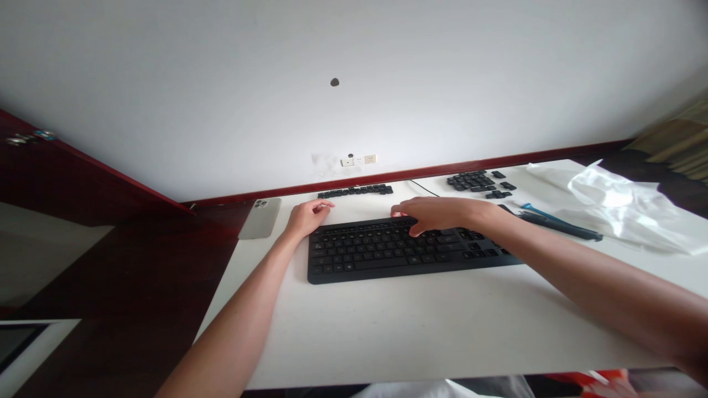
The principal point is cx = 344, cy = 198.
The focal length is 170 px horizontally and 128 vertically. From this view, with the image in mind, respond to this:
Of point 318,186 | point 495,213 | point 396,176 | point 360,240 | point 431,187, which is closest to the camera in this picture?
point 495,213

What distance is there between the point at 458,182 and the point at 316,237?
401mm

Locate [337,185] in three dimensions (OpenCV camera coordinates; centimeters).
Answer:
(-6.3, -14.1, 145.1)

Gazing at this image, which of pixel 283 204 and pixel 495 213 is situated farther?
pixel 283 204

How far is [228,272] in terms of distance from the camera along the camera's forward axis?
14.07 inches

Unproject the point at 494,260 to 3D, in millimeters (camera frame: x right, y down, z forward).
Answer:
(253, 140, 289)

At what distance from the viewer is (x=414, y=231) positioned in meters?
0.323

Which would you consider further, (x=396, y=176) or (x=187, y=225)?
(x=187, y=225)

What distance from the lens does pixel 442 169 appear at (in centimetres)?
142.5

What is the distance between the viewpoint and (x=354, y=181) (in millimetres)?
1374

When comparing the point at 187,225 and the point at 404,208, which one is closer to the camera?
the point at 404,208

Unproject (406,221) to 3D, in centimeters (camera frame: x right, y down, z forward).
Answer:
(13.2, 6.7, 36.7)

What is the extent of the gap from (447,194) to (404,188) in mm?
104

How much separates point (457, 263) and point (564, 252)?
13.5 cm

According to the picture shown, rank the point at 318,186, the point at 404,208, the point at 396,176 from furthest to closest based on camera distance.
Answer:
the point at 318,186
the point at 396,176
the point at 404,208

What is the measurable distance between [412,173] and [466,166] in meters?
0.541

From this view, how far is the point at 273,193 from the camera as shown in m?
1.700

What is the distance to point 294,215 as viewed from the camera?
381 millimetres

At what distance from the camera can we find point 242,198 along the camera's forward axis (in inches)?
70.64

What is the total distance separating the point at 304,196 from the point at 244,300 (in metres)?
0.331

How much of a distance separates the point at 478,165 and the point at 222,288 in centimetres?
189.1

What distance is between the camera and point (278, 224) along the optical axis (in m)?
0.444

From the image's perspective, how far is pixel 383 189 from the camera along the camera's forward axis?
18.45 inches
